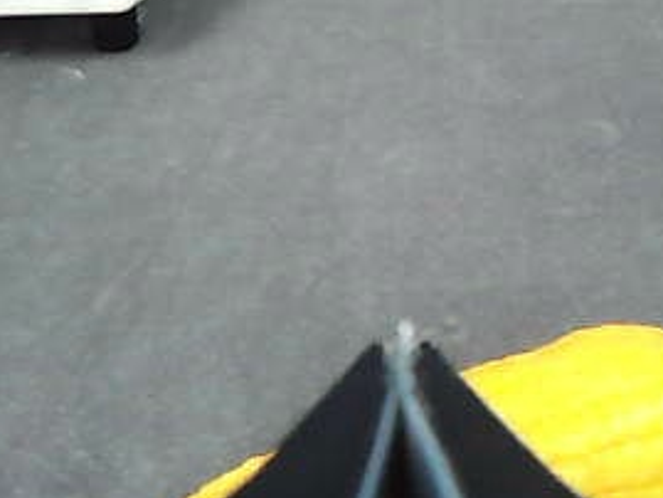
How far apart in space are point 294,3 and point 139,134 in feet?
0.373

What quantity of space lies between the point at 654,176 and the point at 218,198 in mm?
144

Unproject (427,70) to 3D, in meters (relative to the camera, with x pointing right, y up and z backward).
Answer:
(0.037, 0.069, -0.425)

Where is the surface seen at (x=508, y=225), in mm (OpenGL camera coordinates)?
(56, 7, -347)

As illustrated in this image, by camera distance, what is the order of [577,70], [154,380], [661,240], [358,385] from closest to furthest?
1. [358,385]
2. [154,380]
3. [661,240]
4. [577,70]

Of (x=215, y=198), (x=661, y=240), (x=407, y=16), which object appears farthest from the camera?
(x=407, y=16)

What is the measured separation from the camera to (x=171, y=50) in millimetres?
445

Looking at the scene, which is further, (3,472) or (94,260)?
(94,260)

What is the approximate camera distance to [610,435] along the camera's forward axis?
8.89 inches

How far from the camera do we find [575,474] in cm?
22.1

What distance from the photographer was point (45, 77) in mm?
430

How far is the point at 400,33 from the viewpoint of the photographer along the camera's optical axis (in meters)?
0.450

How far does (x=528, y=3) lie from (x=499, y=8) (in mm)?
14

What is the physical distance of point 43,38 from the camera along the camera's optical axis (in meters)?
0.456

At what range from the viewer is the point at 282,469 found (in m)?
0.098

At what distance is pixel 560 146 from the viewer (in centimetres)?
37.9

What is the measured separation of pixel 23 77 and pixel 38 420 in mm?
180

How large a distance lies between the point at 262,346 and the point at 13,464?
69mm

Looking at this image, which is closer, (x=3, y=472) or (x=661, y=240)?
(x=3, y=472)

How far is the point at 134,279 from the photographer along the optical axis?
0.335 m

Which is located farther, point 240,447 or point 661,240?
point 661,240

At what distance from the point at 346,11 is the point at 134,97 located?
0.340ft

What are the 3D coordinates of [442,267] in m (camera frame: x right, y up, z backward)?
(0.033, -0.006, -0.332)
